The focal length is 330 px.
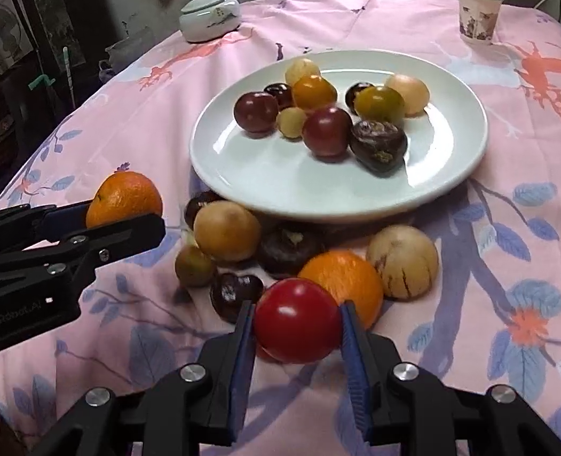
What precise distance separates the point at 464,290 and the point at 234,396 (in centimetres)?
15.5

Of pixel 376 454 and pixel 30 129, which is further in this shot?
pixel 30 129

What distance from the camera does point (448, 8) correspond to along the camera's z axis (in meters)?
0.472

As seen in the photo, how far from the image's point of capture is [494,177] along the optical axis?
0.701 feet

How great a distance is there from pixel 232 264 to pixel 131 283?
85mm

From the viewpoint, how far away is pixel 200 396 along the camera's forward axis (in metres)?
0.074

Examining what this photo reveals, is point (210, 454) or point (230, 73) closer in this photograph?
point (210, 454)

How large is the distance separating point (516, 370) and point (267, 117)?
0.272 m

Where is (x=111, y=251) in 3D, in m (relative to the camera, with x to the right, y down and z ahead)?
(-0.074, 0.010, 0.130)

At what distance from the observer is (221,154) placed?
0.285m

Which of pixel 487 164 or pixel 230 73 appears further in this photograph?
pixel 230 73

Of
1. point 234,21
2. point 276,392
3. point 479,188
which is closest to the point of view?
point 276,392

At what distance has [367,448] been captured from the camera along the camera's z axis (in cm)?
13.2

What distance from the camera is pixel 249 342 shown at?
102 mm

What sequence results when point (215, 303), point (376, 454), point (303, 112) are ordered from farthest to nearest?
point (303, 112) > point (215, 303) > point (376, 454)

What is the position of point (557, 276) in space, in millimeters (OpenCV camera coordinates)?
(176, 31, 153)

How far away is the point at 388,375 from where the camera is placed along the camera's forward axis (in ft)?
0.250

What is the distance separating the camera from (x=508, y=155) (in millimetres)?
223

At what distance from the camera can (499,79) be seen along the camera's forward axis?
0.290 metres

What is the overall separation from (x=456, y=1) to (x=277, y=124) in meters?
0.568

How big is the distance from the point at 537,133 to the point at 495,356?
222 mm

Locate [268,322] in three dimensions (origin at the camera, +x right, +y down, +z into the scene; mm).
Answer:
(-4, 32, 108)

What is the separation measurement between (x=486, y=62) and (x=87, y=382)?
1.716 feet
